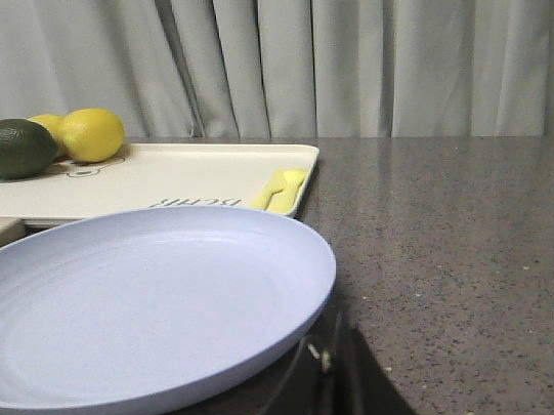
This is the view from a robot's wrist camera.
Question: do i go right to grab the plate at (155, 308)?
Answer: nope

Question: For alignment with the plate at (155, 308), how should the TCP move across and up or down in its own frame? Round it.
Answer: You'd move 0.11 m left and 0.08 m down.

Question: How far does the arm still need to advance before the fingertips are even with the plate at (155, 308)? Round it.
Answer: Looks like 0.18 m.

